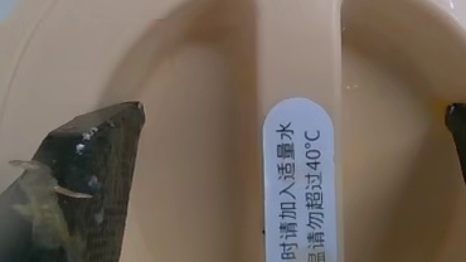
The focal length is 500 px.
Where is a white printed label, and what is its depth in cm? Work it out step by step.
Position in the image: (297, 129)
Endpoints: (264, 212), (335, 210)
Apparent size = √((335 − 264)² + (212 − 210)²) = 71 px
Real size ≈ 1.2 cm
Distance = focal length × real size ÷ apparent size = 500 × 1.2 ÷ 71 = 8.5 cm
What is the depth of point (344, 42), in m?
0.110
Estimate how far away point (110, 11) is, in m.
0.099
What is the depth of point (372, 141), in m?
0.109
